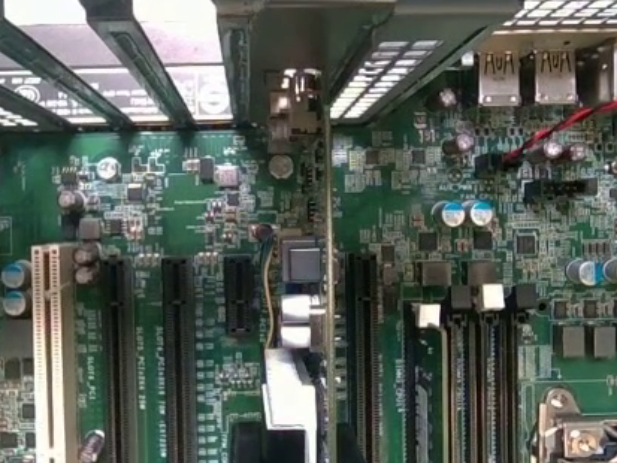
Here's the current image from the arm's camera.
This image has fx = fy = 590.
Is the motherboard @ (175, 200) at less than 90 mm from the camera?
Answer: no
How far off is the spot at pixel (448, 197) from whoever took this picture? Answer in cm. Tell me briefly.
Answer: The distance from the camera to the spot at pixel (448, 197) is 20.6 cm.
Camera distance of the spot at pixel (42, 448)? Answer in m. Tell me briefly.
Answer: The z-distance from the camera to the spot at pixel (42, 448) is 0.181 m.
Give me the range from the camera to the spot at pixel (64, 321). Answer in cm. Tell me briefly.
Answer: From the viewpoint of this photo, the spot at pixel (64, 321) is 18.4 cm away.
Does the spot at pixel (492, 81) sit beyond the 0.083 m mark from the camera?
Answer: yes
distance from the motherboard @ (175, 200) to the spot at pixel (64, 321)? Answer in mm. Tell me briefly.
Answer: The distance of the motherboard @ (175, 200) from the spot at pixel (64, 321) is about 54 mm.
